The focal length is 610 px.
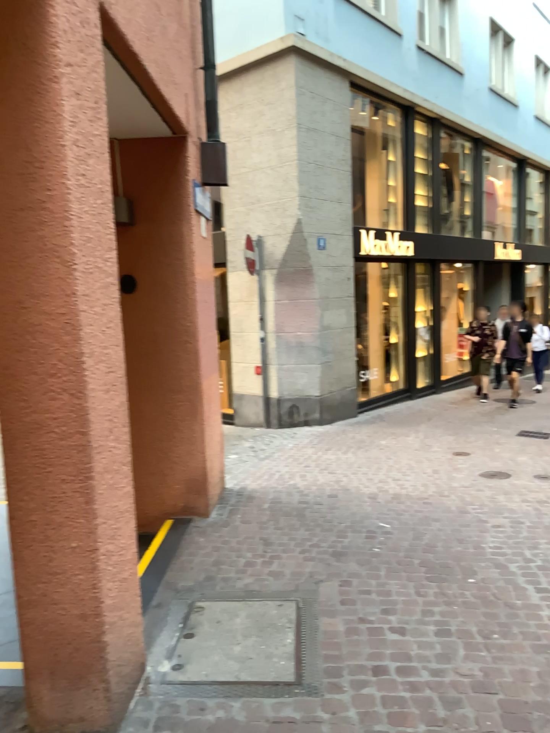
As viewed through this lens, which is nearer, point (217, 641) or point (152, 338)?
point (217, 641)

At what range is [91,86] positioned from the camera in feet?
6.14

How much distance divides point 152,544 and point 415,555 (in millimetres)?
1611

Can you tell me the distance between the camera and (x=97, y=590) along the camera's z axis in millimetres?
2090

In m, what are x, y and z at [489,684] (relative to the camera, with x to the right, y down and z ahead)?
(0.83, 1.26, 2.36)

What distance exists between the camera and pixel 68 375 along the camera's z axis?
196 centimetres

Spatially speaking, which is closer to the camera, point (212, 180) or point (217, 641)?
point (217, 641)

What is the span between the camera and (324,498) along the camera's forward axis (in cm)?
486

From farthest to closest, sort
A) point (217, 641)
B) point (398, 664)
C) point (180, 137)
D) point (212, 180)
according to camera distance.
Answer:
point (212, 180) > point (180, 137) > point (217, 641) > point (398, 664)

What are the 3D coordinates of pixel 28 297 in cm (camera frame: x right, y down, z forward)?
(-78, -19, 193)

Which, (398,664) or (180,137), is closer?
(398,664)

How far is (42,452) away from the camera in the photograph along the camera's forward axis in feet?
6.52

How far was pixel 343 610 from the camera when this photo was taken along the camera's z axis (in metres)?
3.01

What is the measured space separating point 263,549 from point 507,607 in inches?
57.8

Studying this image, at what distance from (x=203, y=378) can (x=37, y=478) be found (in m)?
2.73

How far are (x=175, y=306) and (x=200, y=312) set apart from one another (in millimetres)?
230

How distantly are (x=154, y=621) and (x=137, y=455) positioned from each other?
161cm

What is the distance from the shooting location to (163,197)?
14.0 ft

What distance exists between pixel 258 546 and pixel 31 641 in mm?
1965

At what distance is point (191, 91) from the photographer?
14.6 ft

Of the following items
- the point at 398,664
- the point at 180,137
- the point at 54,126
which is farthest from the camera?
the point at 180,137

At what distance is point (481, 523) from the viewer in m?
4.23

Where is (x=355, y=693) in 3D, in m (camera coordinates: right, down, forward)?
(0.31, 1.28, 2.34)
